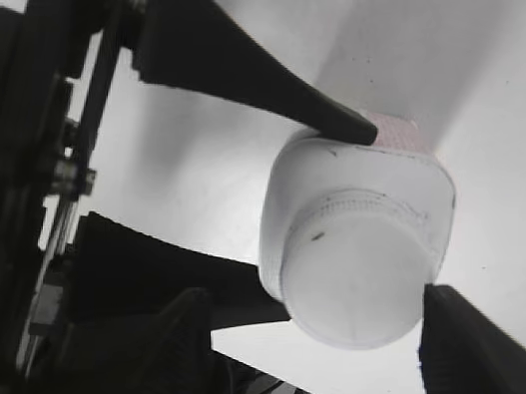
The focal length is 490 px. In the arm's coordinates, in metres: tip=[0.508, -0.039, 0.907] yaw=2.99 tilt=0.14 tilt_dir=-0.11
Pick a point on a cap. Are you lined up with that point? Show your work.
Cap: at (354, 284)
Spot straight below the gripper: (317, 320)
Error right in the picture: about 0.009 m
Error up in the picture: about 0.010 m
Picture right, in the arm's axes = (cos(yaw), sin(yaw)) = (cos(2.99), sin(2.99)) = (-0.989, 0.151)
Picture up, in the arm's axes = (-sin(yaw), cos(yaw)) = (-0.151, -0.989)
Move = error right * picture right + error up * picture up = 0.009 * (-0.989, 0.151) + 0.010 * (-0.151, -0.989) = (-0.010, -0.009) m
Goal = tip + move = (0.508, -0.039) + (-0.010, -0.009) = (0.498, -0.048) m
Length of the move = sqrt((-0.010)^2 + (-0.009)^2) = 0.013 m
Lined up (within 0.02 m)? 0.013 < 0.02, so yes
